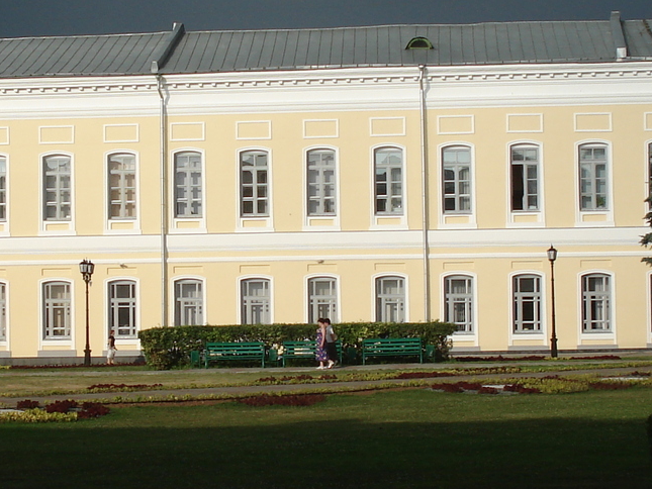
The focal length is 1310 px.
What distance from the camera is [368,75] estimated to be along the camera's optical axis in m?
44.2

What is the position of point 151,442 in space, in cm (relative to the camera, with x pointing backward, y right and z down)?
(-1568, -210, 238)

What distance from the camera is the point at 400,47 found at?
47180mm

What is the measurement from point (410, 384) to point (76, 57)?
26292 millimetres

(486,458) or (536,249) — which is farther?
(536,249)

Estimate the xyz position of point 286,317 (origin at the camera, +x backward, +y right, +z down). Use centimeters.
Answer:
(-4400, -133, 246)

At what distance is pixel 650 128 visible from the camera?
145 feet

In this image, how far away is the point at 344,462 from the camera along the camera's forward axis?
13.3 metres

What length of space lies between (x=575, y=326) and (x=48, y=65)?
20.7 meters

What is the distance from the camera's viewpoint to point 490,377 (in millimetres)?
27728

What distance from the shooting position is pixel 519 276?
4411cm

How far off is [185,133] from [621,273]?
1531 centimetres

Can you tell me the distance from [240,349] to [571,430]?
22851mm

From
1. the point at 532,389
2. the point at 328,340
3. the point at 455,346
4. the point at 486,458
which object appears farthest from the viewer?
the point at 455,346

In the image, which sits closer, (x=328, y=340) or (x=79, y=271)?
(x=328, y=340)

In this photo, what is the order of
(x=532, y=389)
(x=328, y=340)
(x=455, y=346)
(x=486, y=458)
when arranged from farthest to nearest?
(x=455, y=346) > (x=328, y=340) > (x=532, y=389) > (x=486, y=458)

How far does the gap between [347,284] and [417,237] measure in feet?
9.28

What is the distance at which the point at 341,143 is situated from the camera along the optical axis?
44.5 metres

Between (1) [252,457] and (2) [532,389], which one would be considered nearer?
(1) [252,457]

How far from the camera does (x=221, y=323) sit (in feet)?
143

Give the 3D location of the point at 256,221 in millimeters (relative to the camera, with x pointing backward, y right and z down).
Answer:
(-44695, -2388, -773)

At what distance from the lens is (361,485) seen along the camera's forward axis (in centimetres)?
1182

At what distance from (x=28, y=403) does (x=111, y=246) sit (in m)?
22.6
